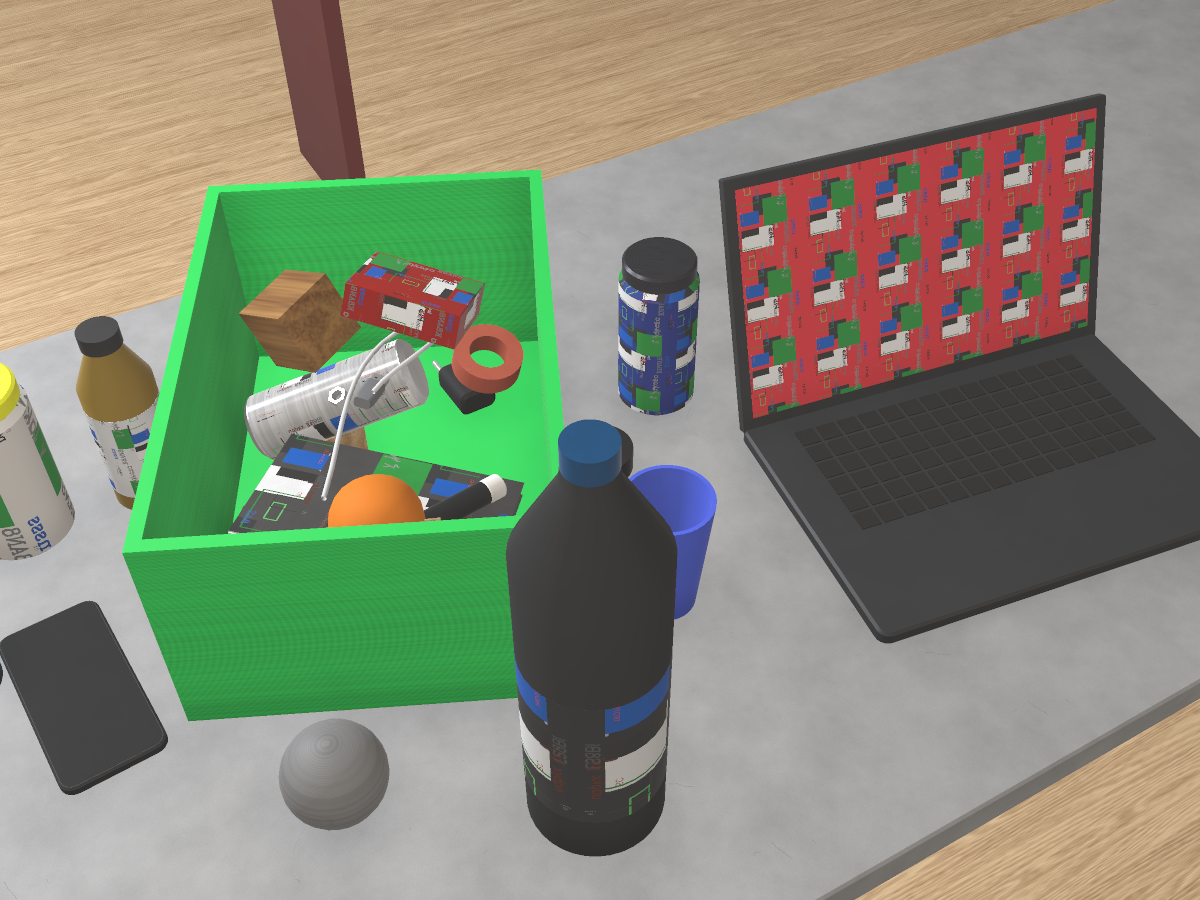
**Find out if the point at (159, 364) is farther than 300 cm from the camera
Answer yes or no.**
No

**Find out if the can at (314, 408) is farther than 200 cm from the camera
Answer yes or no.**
No

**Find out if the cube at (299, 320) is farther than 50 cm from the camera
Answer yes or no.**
Yes

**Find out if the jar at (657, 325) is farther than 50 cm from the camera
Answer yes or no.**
Yes

